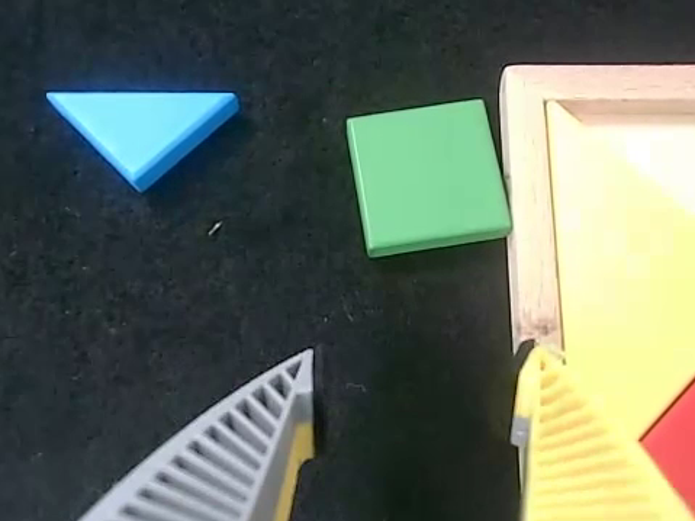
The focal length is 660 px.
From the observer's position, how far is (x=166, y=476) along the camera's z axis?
0.097 meters

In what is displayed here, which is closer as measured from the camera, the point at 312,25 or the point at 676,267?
the point at 676,267

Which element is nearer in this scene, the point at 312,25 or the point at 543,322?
the point at 543,322

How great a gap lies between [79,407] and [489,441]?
0.312ft

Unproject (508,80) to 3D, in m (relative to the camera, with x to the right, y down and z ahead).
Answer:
(0.040, -0.045, 0.165)

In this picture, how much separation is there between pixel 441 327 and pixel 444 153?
42 millimetres

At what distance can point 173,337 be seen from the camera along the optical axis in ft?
0.518

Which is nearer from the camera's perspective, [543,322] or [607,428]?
[607,428]

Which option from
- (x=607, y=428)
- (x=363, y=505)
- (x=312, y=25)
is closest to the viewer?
(x=607, y=428)

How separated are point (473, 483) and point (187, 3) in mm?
145

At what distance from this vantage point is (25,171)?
17.0cm

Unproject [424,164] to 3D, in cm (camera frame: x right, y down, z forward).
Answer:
(1.9, -2.3, 16.0)

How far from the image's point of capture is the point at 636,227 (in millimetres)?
158

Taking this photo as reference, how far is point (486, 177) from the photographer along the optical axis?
0.159 metres

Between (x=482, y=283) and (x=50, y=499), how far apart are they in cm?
11.1

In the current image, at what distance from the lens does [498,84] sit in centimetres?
17.5

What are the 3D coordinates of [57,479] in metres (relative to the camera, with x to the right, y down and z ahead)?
(-0.065, 0.049, 0.150)

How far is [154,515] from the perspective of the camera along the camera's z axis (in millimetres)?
89

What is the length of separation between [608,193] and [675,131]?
0.026m

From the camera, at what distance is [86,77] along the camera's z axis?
0.177 metres

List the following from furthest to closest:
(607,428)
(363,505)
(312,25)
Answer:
(312,25) → (363,505) → (607,428)

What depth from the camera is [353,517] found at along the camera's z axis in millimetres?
147

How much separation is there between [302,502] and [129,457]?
41mm
